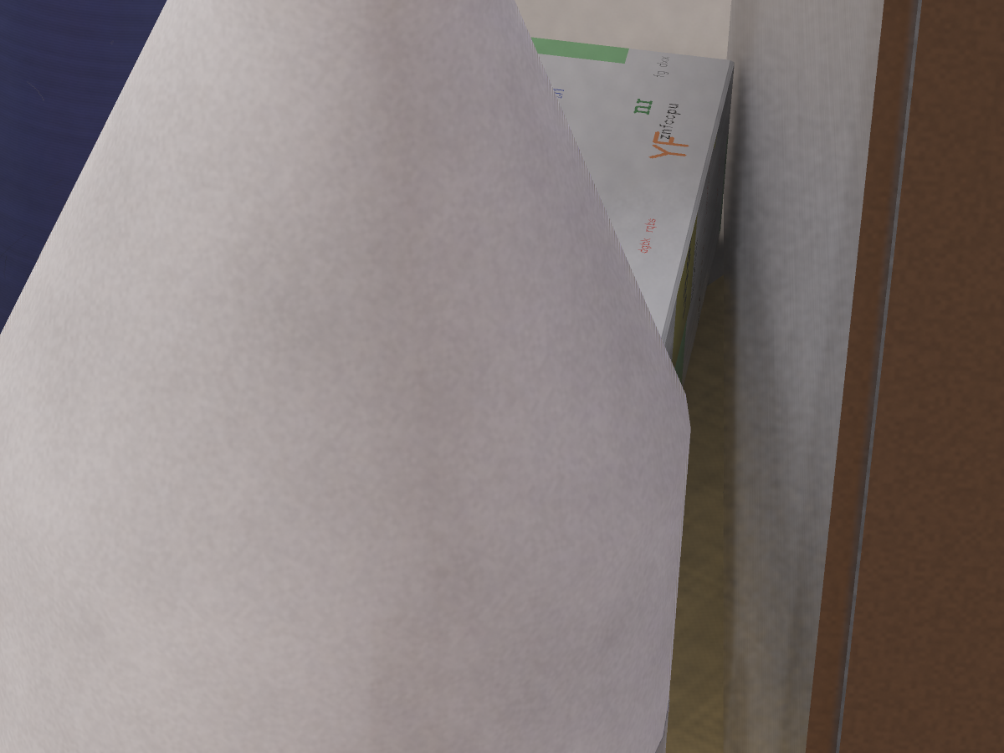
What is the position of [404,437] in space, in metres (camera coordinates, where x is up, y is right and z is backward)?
(-0.006, -0.010, -0.403)

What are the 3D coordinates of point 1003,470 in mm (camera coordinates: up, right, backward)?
(-10, 55, -449)

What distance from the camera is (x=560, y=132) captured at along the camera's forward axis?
0.415m

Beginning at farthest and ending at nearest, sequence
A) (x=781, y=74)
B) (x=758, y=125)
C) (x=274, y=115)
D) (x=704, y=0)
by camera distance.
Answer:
(x=704, y=0) > (x=758, y=125) > (x=781, y=74) > (x=274, y=115)

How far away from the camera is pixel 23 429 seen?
1.373 ft

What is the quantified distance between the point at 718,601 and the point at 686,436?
298mm

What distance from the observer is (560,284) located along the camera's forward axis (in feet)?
1.348

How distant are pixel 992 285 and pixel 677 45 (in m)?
0.475

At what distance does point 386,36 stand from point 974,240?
2.91 inches

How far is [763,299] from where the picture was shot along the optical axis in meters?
0.647

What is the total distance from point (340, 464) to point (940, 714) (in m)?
0.097

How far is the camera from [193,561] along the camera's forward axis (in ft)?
1.331

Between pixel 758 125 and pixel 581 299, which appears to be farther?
pixel 758 125

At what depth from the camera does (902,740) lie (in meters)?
0.469

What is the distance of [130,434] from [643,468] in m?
0.053

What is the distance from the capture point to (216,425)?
403 millimetres

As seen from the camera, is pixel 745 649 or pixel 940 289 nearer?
pixel 940 289

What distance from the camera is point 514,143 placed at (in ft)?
1.332

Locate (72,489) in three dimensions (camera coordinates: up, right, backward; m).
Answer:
(-0.011, -0.043, -0.412)

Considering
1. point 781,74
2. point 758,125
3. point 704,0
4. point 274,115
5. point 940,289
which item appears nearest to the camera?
point 274,115

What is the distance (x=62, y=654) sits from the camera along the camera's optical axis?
420 millimetres

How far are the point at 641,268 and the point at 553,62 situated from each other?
0.260 ft
